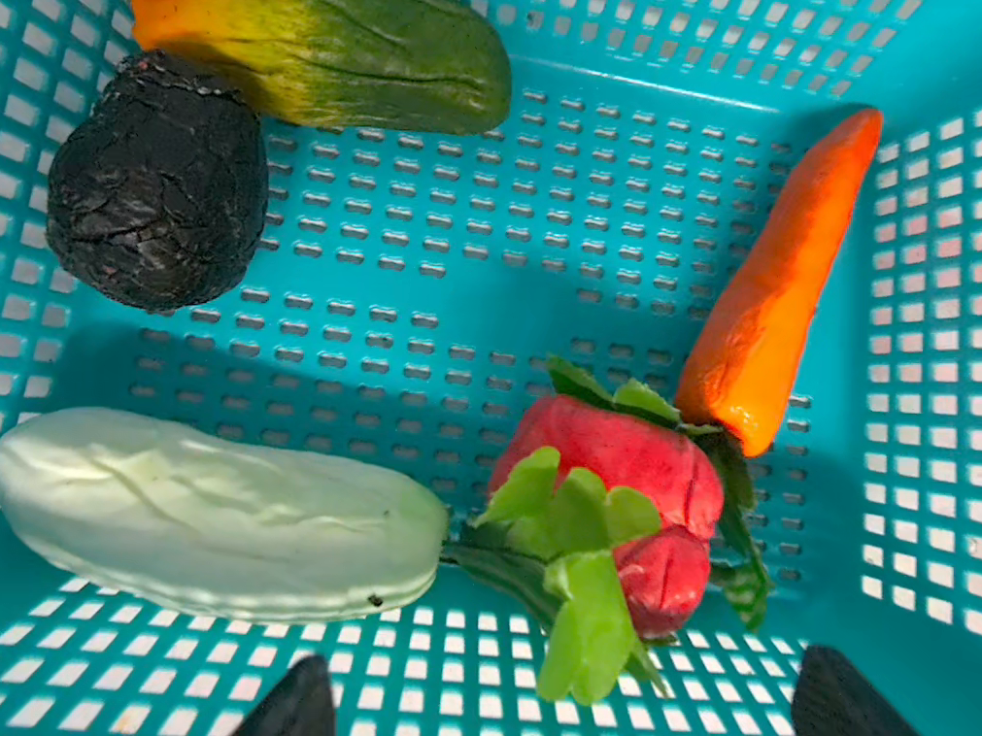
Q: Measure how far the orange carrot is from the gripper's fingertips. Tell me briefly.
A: 0.170 meters away.
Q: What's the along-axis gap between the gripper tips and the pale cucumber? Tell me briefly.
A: 0.078 meters or so.
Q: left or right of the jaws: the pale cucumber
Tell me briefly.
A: Looks like left.
